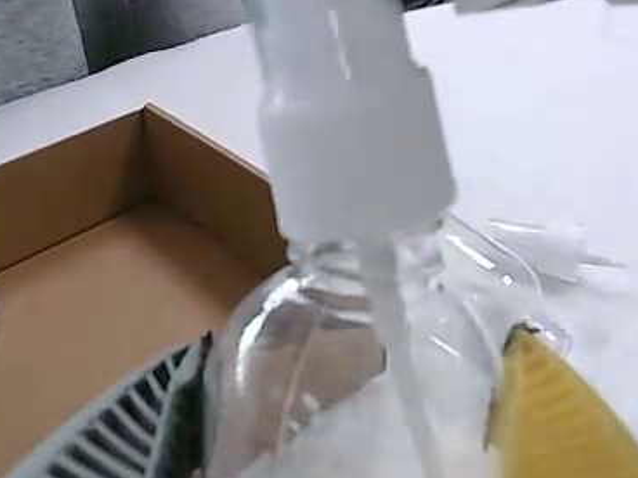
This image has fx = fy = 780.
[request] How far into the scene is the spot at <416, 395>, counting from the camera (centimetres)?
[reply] Roughly 10.8 centimetres from the viewpoint.
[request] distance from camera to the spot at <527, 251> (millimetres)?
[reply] I'd estimate 364 millimetres.
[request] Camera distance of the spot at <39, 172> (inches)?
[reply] About 14.6 inches.
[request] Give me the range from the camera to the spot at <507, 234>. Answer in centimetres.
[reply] Close to 37.8 centimetres.
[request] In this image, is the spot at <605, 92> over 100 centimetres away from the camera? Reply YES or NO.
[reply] NO
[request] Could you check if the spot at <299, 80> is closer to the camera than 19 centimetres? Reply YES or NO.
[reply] YES
